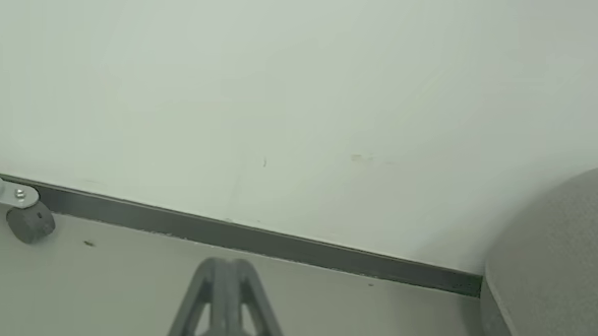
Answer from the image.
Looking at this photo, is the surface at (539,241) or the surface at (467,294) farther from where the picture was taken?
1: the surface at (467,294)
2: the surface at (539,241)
1: the surface at (467,294)

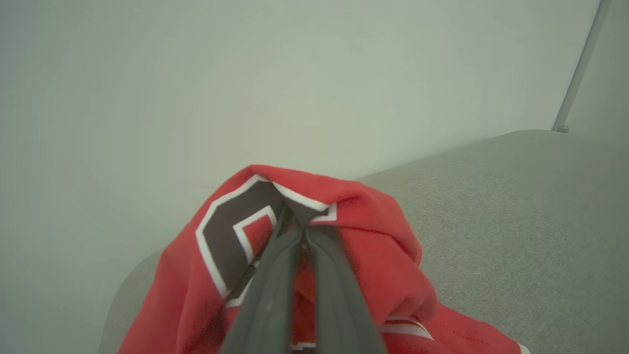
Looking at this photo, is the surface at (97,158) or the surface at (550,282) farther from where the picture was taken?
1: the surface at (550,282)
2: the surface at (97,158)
2: the surface at (97,158)

